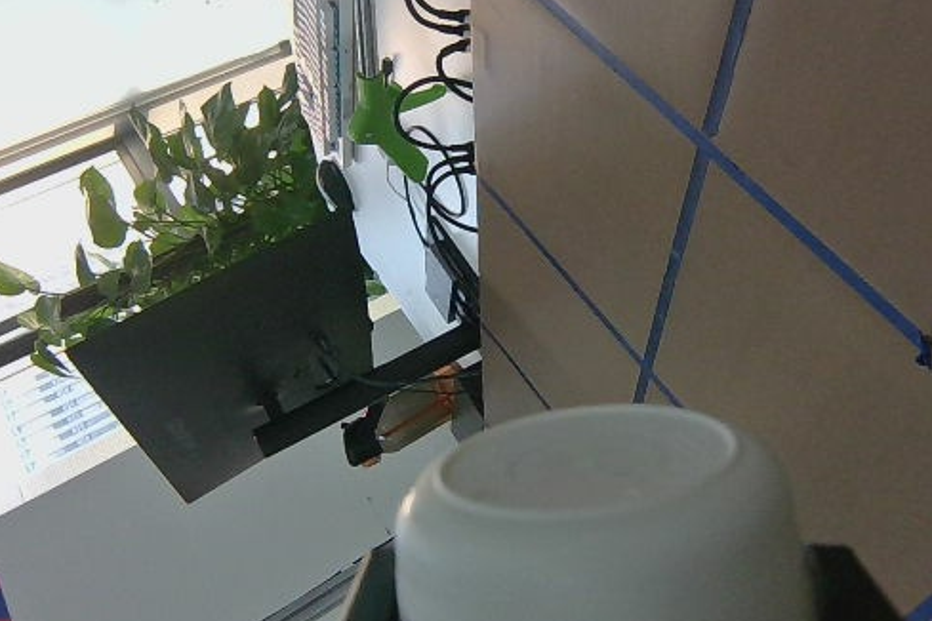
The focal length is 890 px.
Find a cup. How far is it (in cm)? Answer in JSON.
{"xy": [603, 564], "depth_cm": 10.4}
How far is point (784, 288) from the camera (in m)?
0.481
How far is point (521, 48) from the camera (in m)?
0.608
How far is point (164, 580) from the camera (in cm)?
230.5
